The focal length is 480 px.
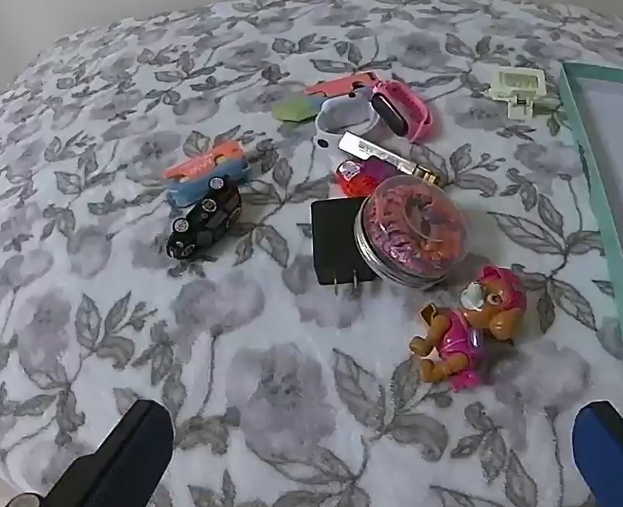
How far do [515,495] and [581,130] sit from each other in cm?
28.3

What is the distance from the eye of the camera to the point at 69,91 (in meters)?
0.602

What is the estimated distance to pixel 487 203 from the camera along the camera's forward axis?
1.110 ft

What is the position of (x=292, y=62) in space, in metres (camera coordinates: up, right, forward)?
(0.219, -0.026, 0.516)

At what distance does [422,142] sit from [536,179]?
10.3cm

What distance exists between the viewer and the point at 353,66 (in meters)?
0.489

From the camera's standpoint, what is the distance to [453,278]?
30.3 cm

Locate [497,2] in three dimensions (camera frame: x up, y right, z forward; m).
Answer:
(0.353, 0.248, 0.559)

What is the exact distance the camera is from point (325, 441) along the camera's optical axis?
25.0cm

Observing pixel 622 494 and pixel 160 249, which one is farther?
pixel 160 249

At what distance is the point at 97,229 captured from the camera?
15.60 inches

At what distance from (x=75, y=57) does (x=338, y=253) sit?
668 mm

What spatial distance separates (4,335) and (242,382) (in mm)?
229

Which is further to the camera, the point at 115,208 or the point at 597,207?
the point at 115,208

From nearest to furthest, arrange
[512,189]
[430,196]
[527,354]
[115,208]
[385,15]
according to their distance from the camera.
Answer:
1. [527,354]
2. [430,196]
3. [512,189]
4. [115,208]
5. [385,15]

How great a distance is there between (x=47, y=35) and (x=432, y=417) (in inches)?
41.43

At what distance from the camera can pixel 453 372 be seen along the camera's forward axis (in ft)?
0.812

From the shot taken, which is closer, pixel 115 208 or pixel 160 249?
pixel 160 249

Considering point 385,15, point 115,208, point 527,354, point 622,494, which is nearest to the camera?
point 622,494

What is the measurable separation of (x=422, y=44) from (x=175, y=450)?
1.555 ft

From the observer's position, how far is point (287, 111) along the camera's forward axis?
0.434 meters

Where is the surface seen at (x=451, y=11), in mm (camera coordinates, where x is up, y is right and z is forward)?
(323, 176, 553)

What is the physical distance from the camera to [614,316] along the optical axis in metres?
0.260
